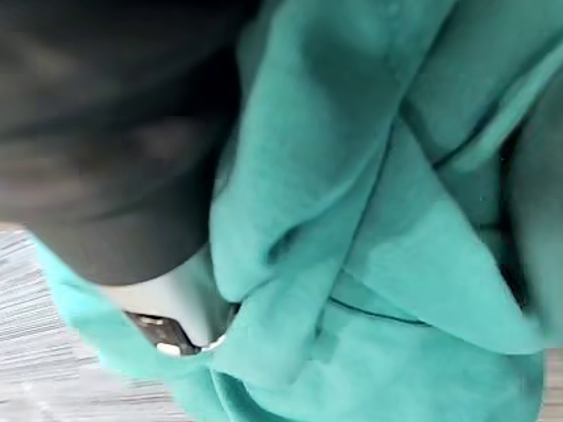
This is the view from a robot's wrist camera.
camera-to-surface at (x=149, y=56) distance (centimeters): 5.8
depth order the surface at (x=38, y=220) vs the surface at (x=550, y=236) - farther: surface at (x=550, y=236)
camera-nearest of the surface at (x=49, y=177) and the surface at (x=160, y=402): surface at (x=49, y=177)
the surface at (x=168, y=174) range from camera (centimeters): 7.3
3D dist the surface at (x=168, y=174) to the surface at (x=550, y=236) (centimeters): 9.1
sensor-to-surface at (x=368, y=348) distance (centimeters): 9.3
